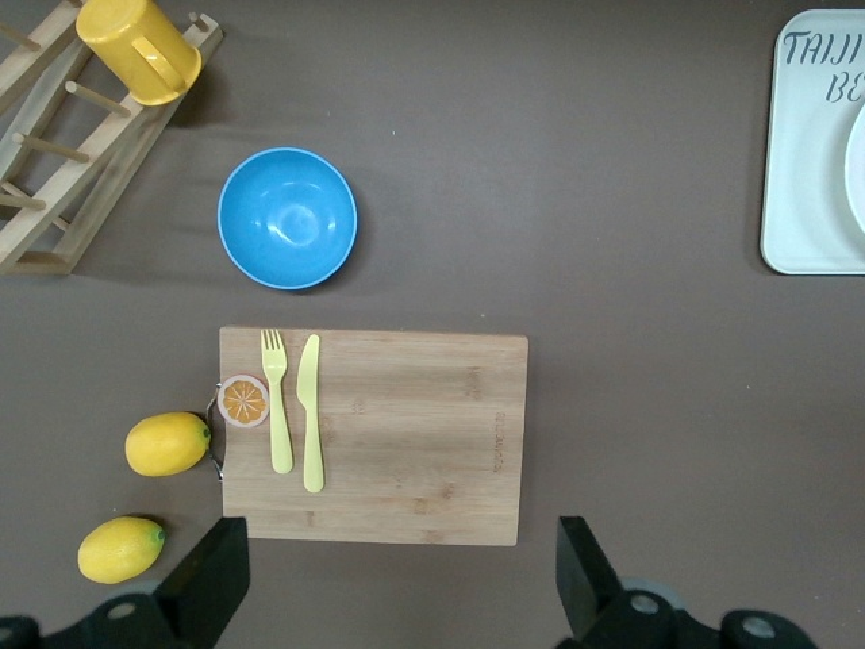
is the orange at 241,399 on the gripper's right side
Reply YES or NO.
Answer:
NO.
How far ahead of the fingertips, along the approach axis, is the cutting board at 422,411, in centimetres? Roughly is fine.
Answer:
40 cm.
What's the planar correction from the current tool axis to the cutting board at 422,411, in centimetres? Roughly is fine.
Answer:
1 cm left, 6 cm down.
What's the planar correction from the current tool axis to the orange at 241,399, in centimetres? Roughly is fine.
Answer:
20 cm left, 5 cm down.
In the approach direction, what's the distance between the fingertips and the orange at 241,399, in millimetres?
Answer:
395 mm.
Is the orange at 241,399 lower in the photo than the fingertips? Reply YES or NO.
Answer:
NO.
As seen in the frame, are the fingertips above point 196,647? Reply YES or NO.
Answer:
YES.
